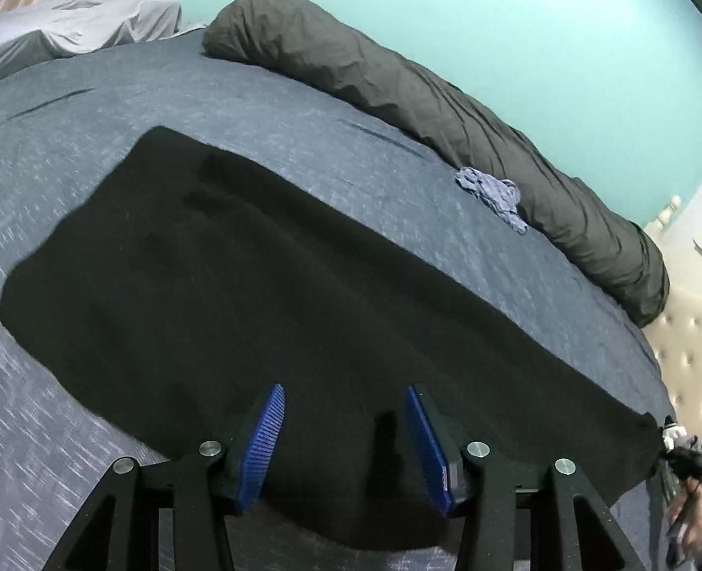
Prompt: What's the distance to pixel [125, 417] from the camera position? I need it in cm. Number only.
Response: 9.6

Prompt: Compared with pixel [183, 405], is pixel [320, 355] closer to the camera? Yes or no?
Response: no

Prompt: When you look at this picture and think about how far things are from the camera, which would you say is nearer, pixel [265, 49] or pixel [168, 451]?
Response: pixel [168, 451]

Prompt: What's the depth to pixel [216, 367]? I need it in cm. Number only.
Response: 12.6

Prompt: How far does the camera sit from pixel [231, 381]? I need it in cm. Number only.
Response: 12.6

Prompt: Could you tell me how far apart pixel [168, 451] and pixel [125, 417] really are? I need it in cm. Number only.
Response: 2.5

